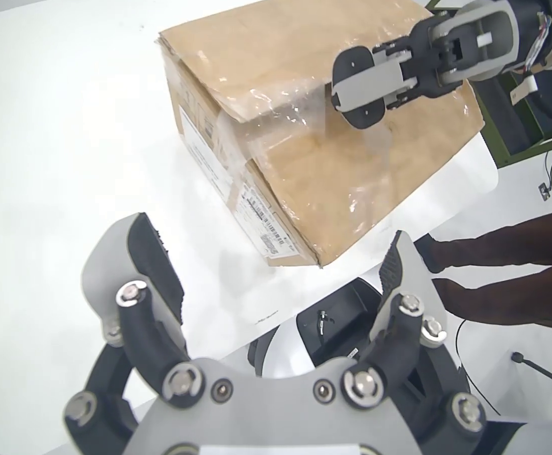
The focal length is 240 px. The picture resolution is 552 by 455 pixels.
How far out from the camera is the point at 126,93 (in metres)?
0.33

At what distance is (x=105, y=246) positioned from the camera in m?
0.08

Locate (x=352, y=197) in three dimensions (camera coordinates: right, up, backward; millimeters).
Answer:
(68, 26, -212)

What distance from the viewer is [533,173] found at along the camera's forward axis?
1.72 meters

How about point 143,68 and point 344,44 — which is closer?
point 344,44

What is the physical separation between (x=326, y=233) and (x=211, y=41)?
190 mm

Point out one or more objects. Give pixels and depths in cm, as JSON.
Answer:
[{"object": "tape", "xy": [275, 105], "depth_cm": 18.9}]

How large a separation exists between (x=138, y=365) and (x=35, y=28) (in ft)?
1.70

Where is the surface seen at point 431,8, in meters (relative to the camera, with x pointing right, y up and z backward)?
(0.589, 0.827, -0.821)

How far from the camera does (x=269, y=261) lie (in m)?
0.32

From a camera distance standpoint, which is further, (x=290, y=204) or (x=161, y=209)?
(x=161, y=209)

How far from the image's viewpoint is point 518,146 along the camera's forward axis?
89.5cm

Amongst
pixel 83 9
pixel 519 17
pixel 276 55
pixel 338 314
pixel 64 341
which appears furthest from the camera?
pixel 338 314

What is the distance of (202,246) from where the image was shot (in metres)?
0.32

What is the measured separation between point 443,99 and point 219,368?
349 millimetres

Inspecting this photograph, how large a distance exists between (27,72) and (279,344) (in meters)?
0.77

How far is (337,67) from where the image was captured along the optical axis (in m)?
0.18

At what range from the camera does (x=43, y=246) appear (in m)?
0.27
